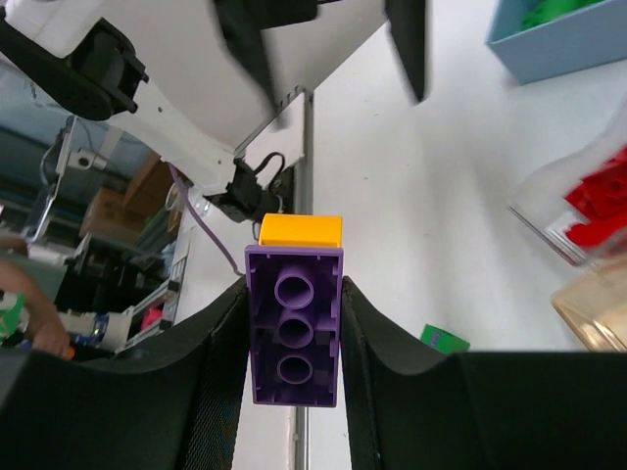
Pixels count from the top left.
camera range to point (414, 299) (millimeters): 425
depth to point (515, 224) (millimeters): 365
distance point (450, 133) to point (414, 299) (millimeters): 210
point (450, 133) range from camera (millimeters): 471
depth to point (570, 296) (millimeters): 261
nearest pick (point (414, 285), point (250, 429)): point (414, 285)
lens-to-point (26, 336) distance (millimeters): 849
